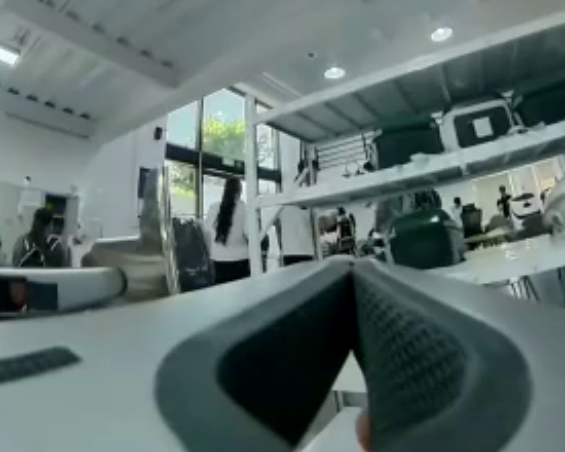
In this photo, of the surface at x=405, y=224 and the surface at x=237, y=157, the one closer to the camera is the surface at x=405, y=224.
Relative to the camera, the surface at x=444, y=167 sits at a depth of 1.01 metres.
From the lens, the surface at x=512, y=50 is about 0.93 metres away.
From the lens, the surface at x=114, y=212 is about 4.31 metres away.
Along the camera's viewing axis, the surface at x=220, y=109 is 5.85 metres out.
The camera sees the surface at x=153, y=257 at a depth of 0.29 metres.
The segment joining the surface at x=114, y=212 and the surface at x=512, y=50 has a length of 4.76 metres.
